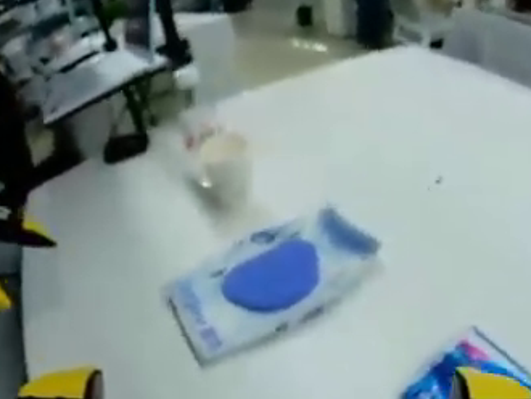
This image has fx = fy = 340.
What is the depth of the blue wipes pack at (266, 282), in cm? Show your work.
True size ≈ 21.4 cm
Edge pixels: (182, 325), (367, 233)
Size in pixels = √((367 − 182)² + (325 − 233)²) = 207 px
Distance from the camera = focal length × true size ÷ size in pixels = 340 × 21.4 ÷ 207 = 35.1 cm
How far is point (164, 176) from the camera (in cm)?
55.0
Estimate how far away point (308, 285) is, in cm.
34.0
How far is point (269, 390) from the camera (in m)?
0.276
